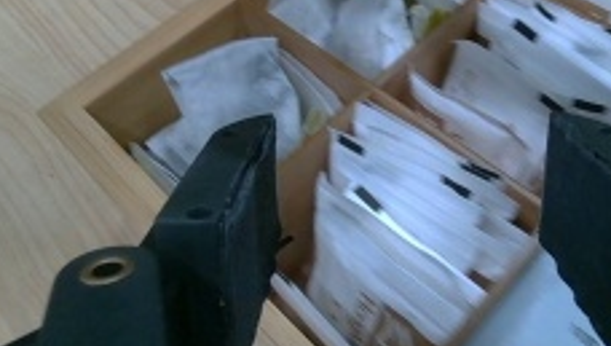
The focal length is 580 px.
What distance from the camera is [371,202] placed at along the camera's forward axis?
16.8 centimetres

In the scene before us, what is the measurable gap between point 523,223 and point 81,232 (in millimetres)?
189

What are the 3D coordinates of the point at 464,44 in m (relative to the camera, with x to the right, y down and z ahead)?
(0.055, -0.044, 0.192)

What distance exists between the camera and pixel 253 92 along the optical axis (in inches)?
7.95

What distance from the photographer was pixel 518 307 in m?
0.148

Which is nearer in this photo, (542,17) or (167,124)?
(542,17)

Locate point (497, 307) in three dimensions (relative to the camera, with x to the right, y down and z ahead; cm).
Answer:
(4.9, 3.4, 14.7)

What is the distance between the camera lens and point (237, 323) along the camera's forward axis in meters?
0.076

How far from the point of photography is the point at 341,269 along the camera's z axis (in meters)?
0.165

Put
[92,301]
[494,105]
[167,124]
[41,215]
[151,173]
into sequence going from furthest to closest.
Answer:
[41,215], [167,124], [151,173], [494,105], [92,301]

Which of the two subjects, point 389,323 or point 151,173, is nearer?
point 389,323

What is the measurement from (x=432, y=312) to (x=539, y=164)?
5.5 centimetres

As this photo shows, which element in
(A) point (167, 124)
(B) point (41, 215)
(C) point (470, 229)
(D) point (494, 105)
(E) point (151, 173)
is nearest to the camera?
(C) point (470, 229)

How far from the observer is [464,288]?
150mm

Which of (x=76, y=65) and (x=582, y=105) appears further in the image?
(x=76, y=65)

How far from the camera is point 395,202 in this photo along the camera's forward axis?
6.49 inches

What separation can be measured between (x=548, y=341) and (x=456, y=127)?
68 millimetres

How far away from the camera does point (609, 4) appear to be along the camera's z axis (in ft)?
0.648

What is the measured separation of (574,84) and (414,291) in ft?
0.266

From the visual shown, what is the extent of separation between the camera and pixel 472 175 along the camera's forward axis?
160mm

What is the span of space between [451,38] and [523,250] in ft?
0.266

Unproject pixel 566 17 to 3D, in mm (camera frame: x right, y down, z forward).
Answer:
(86, -51, 181)

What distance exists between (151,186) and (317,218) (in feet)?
0.169
